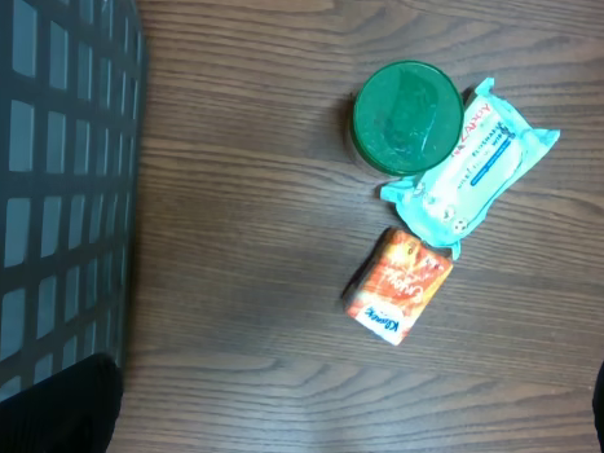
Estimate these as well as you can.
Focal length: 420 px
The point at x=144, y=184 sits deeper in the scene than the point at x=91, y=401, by 9.7 inches.
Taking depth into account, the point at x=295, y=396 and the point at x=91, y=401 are 11.0 inches apart.
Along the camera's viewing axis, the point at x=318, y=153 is 12.9 inches out.
